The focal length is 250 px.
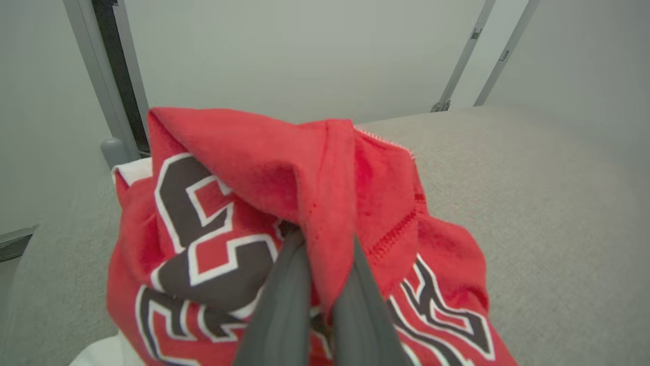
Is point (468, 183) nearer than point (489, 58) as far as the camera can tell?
Yes

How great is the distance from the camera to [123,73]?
1.355ft

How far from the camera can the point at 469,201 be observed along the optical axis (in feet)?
0.89

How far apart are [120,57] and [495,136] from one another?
2.156ft

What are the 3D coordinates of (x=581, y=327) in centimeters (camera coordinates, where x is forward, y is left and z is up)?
(17.7, -20.0, -11.2)

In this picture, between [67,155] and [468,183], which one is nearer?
[468,183]

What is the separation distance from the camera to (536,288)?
0.643 ft

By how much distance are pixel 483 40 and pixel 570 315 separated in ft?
3.14

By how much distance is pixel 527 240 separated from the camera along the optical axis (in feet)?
0.77

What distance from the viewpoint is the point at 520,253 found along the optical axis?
22.2 cm

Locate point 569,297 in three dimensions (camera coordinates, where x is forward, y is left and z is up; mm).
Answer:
(195, -207, -97)

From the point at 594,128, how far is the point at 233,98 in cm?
94.0

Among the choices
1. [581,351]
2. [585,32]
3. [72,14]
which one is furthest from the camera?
[585,32]

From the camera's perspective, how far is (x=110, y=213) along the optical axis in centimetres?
21.2

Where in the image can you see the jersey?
(218, 203)

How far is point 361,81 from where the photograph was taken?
728 mm

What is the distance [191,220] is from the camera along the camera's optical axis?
95 millimetres

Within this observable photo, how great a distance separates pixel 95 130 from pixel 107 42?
0.16 m
